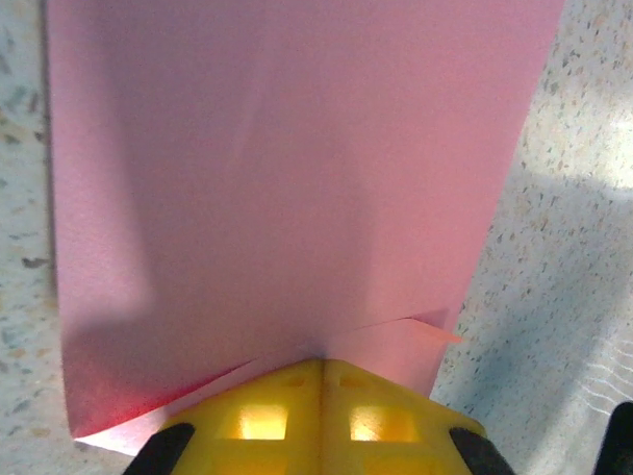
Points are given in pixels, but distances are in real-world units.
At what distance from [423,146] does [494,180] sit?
33mm

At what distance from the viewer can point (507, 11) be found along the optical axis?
0.085m

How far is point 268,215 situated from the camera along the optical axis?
6.8cm

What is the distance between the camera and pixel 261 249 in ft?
0.231

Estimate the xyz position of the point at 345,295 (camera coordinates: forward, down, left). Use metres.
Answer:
(0.088, 0.012, -0.006)

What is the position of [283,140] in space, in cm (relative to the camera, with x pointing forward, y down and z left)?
(6.5, -1.6, 0.5)

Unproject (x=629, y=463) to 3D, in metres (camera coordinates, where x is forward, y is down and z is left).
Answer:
(0.134, 0.074, -0.103)

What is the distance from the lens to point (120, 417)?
66mm

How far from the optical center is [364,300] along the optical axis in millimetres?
92

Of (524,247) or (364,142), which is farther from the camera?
(524,247)

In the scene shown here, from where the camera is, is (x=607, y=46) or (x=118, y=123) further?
(x=607, y=46)

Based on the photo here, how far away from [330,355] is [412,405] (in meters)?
0.026

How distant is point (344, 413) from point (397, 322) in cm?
3.9

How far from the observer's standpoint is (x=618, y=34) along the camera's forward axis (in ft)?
0.390

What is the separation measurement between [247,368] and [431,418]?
0.115 ft

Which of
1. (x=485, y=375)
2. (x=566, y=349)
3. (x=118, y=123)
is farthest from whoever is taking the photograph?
(x=566, y=349)

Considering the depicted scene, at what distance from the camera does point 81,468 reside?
65mm

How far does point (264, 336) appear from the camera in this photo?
0.078 metres

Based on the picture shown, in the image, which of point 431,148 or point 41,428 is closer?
point 41,428

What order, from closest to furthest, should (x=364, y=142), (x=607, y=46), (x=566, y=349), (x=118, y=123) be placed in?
1. (x=118, y=123)
2. (x=364, y=142)
3. (x=607, y=46)
4. (x=566, y=349)

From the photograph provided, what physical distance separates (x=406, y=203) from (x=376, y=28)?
3.6 cm

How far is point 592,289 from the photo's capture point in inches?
7.95

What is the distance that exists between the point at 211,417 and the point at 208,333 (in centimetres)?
1.3
